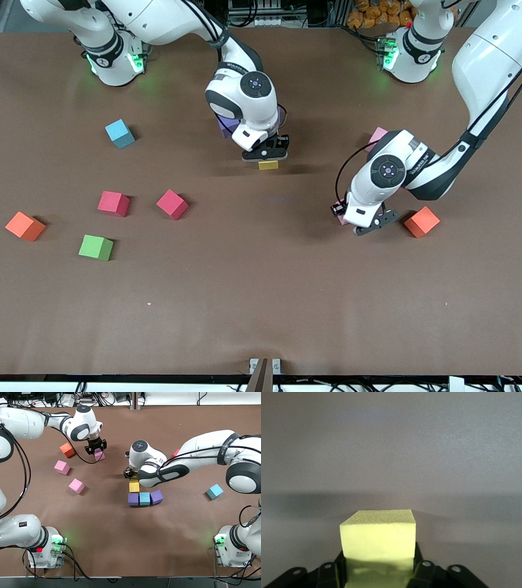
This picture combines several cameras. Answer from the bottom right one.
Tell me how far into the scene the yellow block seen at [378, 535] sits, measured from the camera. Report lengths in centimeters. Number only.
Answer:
11.8
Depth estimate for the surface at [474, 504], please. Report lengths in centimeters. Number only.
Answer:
17.5
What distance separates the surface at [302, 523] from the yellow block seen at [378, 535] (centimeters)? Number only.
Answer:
12.3
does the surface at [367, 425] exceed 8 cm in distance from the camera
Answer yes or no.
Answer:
Yes.
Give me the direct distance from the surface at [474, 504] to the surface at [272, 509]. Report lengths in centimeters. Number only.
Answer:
23.9
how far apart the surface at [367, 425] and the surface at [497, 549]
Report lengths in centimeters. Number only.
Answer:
20.2
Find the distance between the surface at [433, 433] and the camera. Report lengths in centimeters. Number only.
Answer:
17.0
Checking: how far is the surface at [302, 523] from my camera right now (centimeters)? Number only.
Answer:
19.1
